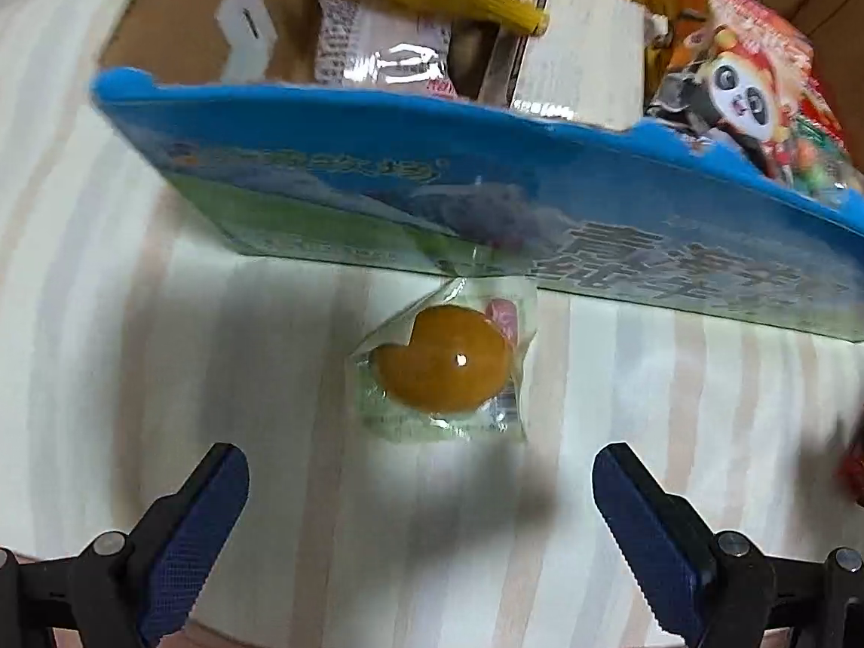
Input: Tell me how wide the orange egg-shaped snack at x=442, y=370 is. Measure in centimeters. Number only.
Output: 4.2
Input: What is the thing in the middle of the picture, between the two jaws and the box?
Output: It is a shiny, brownish-orange, egg-shaped snack in a clear plastic wrapper.
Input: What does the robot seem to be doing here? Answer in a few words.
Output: Reaching for a packaged snack
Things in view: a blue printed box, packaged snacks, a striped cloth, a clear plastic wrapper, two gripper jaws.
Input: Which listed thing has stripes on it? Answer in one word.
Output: Cloth
